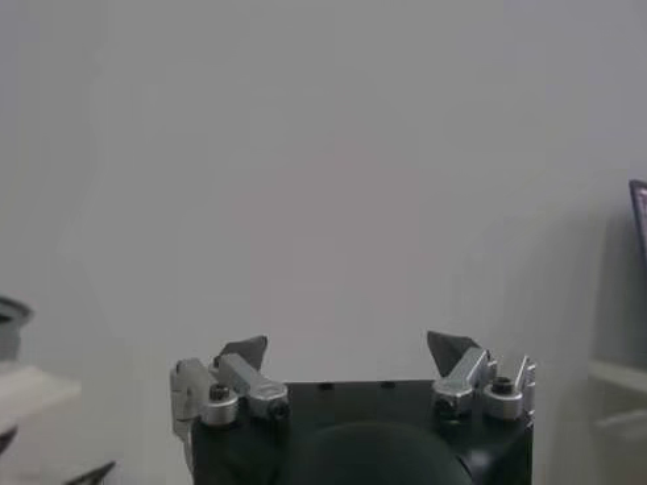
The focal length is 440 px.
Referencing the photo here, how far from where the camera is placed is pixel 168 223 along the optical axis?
0.546 meters

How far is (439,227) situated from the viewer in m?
0.597

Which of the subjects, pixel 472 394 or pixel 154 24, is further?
pixel 154 24

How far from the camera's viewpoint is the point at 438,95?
607 millimetres

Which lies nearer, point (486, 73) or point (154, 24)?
point (154, 24)

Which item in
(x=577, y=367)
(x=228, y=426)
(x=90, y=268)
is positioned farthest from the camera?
(x=577, y=367)

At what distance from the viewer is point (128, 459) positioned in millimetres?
518

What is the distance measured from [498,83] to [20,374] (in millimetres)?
645

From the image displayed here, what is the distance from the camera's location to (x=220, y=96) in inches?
21.99

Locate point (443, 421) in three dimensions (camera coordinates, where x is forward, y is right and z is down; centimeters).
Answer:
(14.3, 4.0, 6.0)

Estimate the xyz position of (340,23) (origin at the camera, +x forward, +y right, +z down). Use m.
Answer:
(0.580, 0.023, -0.292)

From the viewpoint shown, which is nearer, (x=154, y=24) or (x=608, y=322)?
(x=154, y=24)

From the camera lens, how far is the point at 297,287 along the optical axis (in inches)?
22.18

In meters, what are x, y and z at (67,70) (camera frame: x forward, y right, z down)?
(0.529, -0.305, -0.205)

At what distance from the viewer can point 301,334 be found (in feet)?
1.837

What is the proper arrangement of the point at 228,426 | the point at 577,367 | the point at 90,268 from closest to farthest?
the point at 228,426 → the point at 90,268 → the point at 577,367

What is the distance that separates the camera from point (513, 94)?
0.626 metres

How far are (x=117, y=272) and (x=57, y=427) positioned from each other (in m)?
0.194

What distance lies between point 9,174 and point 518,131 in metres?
0.667

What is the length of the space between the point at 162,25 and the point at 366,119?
11.05 inches

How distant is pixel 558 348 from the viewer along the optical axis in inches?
23.85

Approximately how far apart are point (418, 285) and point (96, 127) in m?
0.453

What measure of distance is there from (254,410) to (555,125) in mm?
652
